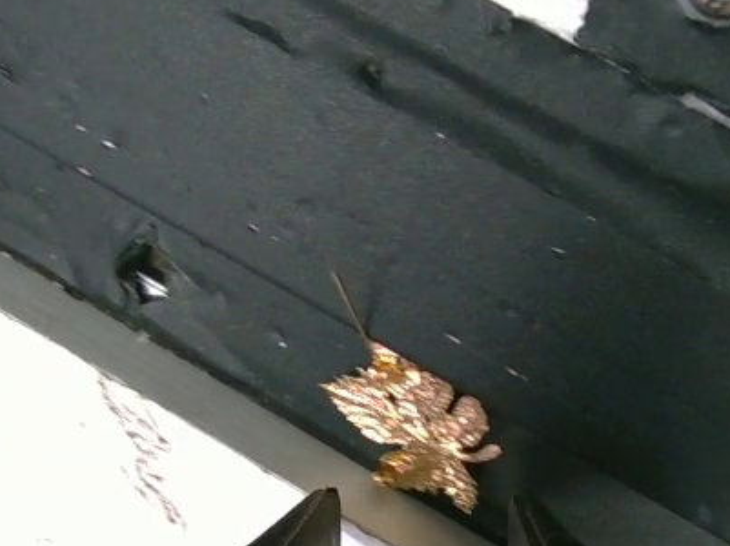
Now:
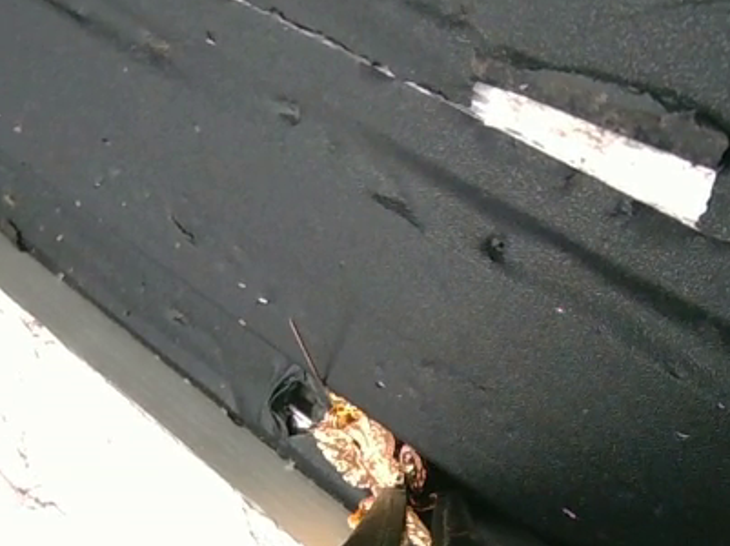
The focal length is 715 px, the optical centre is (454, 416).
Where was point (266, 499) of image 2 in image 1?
[125, 370]
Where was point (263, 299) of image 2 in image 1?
[108, 142]
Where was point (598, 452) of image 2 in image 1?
[479, 275]
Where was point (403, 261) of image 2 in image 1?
[273, 91]
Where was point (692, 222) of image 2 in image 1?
[570, 37]
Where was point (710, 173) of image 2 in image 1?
out of view
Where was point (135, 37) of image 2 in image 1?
out of view
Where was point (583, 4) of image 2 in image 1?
out of view
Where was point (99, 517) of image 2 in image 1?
out of view
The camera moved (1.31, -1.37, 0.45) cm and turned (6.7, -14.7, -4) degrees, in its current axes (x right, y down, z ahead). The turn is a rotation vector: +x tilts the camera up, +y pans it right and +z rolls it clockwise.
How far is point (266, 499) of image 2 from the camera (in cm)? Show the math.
Same point in image 1: (125, 370)
Lens distortion: small
Without the rotation = (125, 370) rotated by (-6.7, 14.7, 4) degrees = (329, 439)
Parallax in x = 329 − 266 = 63 px
Pixels from centre = 329 − 454 = -125 px
Depth = (focal length × move right − pixels from centre × move ahead) ÷ parallax = (715 × 1.31 − (-125) × 0.45) ÷ 63 = (936.65 − (-56.25)) ÷ 63 = 992.9 ÷ 63 = 15.8 cm
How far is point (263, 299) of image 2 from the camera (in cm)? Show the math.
Same point in image 1: (108, 142)
Lens distortion: small
Without the rotation = (108, 142) rotated by (-6.7, 14.7, 4) degrees = (336, 237)
Parallax in x = 336 − 263 = 73 px
Pixels from centre = 336 − 454 = -118 px
Depth = (focal length × move right − pixels from centre × move ahead) ÷ parallax = (715 × 1.31 − (-118) × 0.45) ÷ 73 = (936.65 − (-53.1)) ÷ 73 = 989.75 ÷ 73 = 13.6 cm
